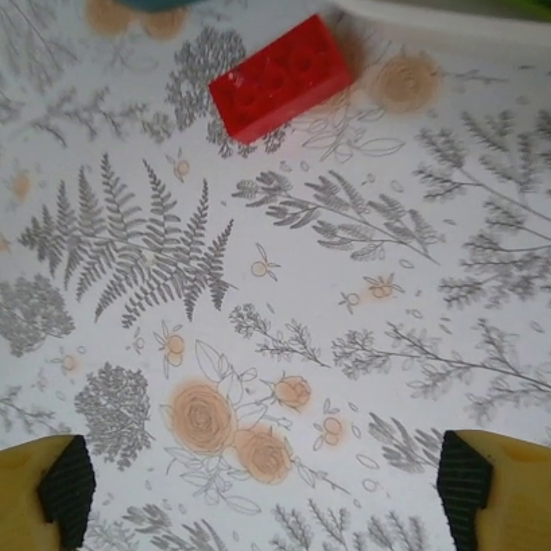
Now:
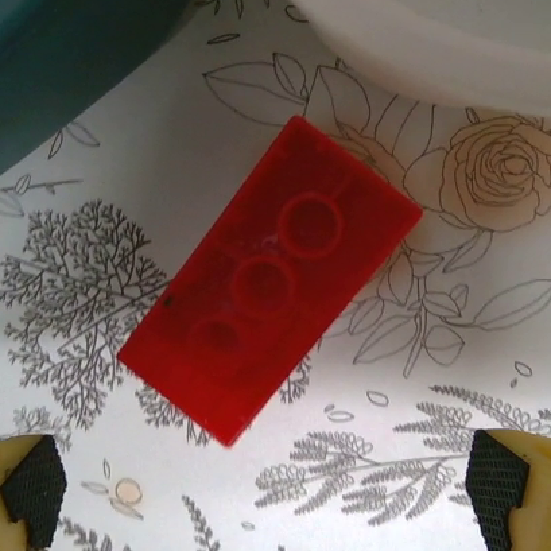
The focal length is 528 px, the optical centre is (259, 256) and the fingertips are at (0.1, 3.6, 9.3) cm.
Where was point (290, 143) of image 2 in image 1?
[307, 24]
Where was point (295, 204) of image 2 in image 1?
[299, 49]
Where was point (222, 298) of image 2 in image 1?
[256, 78]
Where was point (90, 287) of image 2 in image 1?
[213, 68]
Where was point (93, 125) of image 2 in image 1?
out of view
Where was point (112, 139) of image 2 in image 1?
[253, 6]
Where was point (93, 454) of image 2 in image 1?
[177, 144]
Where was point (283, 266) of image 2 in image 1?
[285, 74]
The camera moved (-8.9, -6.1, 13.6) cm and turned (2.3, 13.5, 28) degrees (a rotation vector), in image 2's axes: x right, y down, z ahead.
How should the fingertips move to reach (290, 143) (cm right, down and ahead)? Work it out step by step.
In image 1: (307, 24)
Lens distortion: small
With the camera's turn undone = (307, 24) rotated by (-2.3, -13.5, -28) degrees = (75, 76)
Parallax in x = 75 - 290 = -215 px
Pixels from centre = 75 - 259 = -184 px
Depth = (focal length * move right - pixels from centre * move ahead) / parallax = (528 * (-8.9) - (-184) * 13.6) / (-215) = (-4699.2 - (-2502.4)) / (-215) = -2196.8 / (-215) = 10.2 cm
Right of the camera = (x - centre x) * depth / focal length = (290 - 259) * 10.2 / 528 = 0.6 cm
Down from the camera = (y - centre y) * depth / focal length = (143 - 256) * 10.2 / 528 = -2.2 cm
Offset = (right, down, depth) - fingertips = (0.6, -2.2, 10.2) - (0.1, 3.6, 9.3) = (0.5, -5.8, 0.9) cm
Would the fingertips close on that exact spot? no
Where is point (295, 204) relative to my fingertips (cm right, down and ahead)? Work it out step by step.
In image 1: (299, 49)
Lens distortion: small
With the camera's turn undone = (299, 49) rotated by (-2.3, -13.5, -28) degrees = (80, 102)
Parallax in x = 80 - 295 = -215 px
Pixels from centre = 80 - 259 = -179 px
Depth = (focal length * move right - pixels from centre * move ahead) / parallax = (528 * (-8.9) - (-179) * 13.6) / (-215) = (-4699.2 - (-2434.4)) / (-215) = -2264.8 / (-215) = 10.5 cm
Right of the camera = (x - centre x) * depth / focal length = (295 - 259) * 10.5 / 528 = 0.7 cm
Down from the camera = (y - centre y) * depth / focal length = (204 - 256) * 10.5 / 528 = -1.0 cm
Offset = (right, down, depth) - fingertips = (0.7, -1.0, 10.5) - (0.1, 3.6, 9.3) = (0.6, -4.6, 1.2) cm
Would the fingertips close on that exact spot? no
